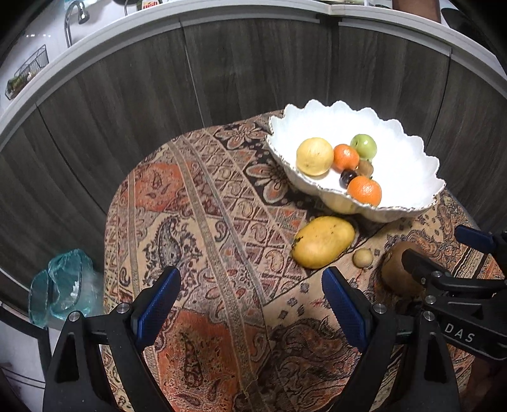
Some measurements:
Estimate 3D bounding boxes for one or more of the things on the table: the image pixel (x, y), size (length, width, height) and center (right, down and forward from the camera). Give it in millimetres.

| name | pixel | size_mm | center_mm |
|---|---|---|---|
| round brown fruit | [362, 258] | [19, 18, 18] | [118, 58, 183] |

